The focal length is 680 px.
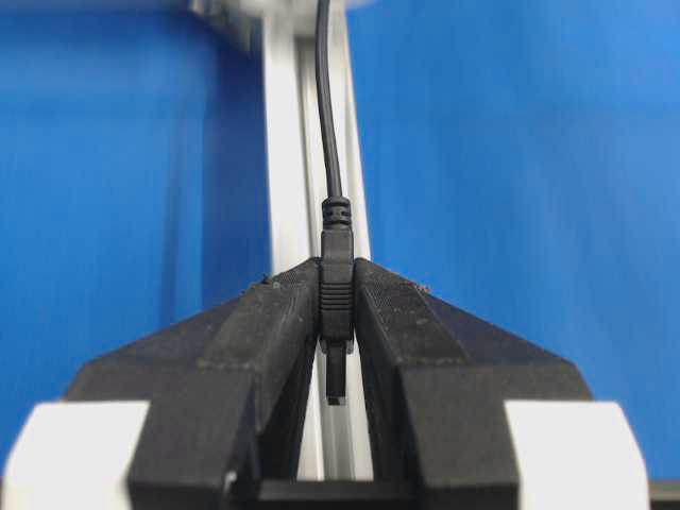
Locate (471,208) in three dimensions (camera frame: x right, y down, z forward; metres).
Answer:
(0.052, -0.015, 0.245)

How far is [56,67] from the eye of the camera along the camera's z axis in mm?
258

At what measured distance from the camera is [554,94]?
271 millimetres

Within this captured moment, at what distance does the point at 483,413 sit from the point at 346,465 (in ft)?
0.387

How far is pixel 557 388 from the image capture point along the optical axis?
0.230ft

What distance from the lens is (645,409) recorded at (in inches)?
8.56

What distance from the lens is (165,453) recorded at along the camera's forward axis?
0.063m

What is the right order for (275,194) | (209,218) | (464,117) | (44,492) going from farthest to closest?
(464,117) → (209,218) → (275,194) → (44,492)

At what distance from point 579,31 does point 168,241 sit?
194 mm

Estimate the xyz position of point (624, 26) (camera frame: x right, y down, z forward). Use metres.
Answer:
(0.128, -0.097, 0.291)

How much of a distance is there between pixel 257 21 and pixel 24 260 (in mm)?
115

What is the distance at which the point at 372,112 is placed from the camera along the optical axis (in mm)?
261

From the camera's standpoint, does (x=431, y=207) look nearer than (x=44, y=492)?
No

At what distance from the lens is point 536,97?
270 mm

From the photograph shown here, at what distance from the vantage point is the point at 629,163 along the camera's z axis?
0.850ft

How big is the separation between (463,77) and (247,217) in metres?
0.107

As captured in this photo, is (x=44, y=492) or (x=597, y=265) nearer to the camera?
(x=44, y=492)

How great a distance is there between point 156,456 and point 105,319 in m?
0.163

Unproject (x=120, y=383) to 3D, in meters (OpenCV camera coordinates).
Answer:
(-0.022, 0.014, 0.072)

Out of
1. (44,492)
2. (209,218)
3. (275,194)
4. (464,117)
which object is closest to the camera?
(44,492)

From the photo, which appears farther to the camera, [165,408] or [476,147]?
[476,147]

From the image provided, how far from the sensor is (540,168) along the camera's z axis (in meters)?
0.255

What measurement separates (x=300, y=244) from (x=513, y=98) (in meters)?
0.120
